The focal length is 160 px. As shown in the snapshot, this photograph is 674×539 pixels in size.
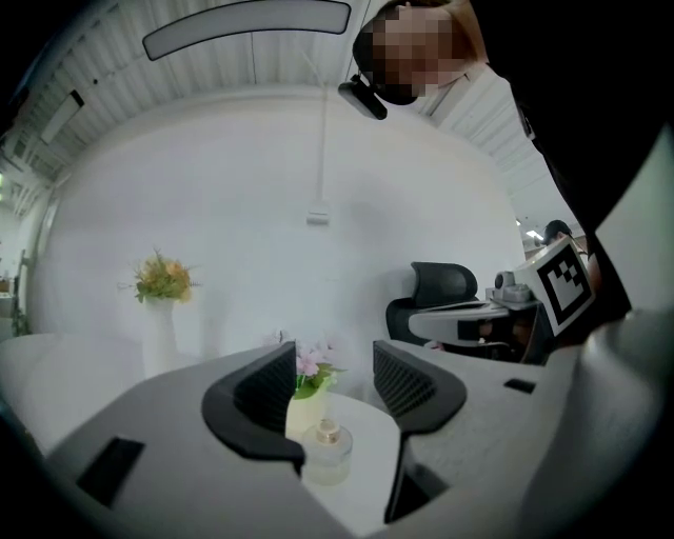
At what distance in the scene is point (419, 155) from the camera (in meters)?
0.850

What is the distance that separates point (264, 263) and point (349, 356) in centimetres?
47.4

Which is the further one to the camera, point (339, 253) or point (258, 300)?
point (339, 253)

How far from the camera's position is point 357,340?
1.914 feet

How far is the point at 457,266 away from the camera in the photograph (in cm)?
60.5

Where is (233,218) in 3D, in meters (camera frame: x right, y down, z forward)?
(-0.410, -0.199, 0.551)

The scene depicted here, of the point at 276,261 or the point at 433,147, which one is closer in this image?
the point at 276,261

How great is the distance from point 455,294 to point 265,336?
77.0cm

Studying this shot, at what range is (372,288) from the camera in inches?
24.71

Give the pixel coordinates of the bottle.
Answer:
(329, 450)

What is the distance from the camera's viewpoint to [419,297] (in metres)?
0.537

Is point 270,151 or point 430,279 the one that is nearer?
point 430,279

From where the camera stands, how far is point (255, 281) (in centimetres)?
53.9

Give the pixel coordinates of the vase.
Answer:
[303, 417]

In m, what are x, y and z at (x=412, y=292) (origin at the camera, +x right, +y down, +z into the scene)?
(0.337, 0.106, 0.665)

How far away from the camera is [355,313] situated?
0.598 m

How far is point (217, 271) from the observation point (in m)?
0.513

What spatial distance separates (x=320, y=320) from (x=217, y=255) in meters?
0.464

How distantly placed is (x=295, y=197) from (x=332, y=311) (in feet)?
1.582
